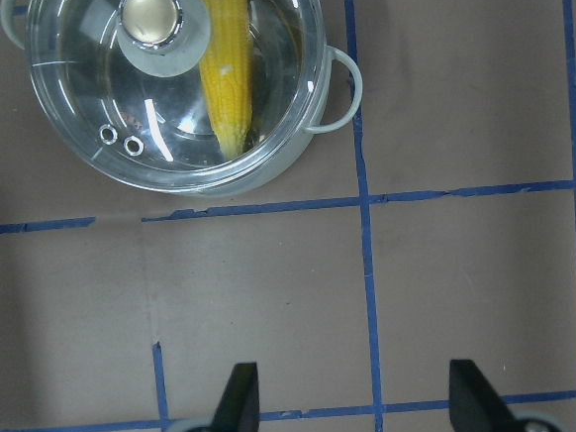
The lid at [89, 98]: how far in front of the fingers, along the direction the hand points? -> 25.8 cm
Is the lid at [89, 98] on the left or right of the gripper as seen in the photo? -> Left
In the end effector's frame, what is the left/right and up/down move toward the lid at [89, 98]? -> 21.3 cm left / 13.3 cm up
